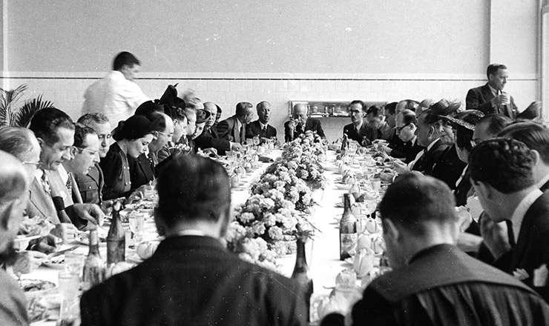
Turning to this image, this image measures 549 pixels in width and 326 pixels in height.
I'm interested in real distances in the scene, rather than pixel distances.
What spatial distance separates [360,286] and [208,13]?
932 centimetres

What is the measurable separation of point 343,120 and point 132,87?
14.3 feet

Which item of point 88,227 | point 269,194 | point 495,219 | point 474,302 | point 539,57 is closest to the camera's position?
point 474,302

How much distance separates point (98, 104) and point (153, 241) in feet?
17.0

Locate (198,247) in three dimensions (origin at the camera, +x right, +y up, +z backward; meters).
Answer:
(-0.17, -0.19, -1.57)

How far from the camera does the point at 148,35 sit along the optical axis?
1116 cm

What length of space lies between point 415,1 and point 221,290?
1006 centimetres

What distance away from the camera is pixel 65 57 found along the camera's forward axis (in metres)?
11.2

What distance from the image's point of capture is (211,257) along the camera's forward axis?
1560 millimetres

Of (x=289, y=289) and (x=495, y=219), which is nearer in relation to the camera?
(x=289, y=289)

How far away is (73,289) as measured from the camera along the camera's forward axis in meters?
2.19

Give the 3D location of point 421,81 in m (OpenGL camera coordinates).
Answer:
(2.27, 1.26, -11.06)

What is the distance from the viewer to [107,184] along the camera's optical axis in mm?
5047

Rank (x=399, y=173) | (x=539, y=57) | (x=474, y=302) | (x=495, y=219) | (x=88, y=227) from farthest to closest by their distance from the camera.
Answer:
(x=539, y=57) > (x=399, y=173) > (x=88, y=227) > (x=495, y=219) > (x=474, y=302)

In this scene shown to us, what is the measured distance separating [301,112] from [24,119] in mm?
4198

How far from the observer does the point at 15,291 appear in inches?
62.9

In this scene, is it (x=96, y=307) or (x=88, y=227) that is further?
(x=88, y=227)

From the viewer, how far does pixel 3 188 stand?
1664mm

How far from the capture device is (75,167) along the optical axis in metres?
4.24

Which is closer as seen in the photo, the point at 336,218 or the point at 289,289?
the point at 289,289

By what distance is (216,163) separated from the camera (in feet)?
5.77

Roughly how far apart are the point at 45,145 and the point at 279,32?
766 cm

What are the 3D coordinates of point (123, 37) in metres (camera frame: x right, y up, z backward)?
(-2.36, 1.97, -11.18)
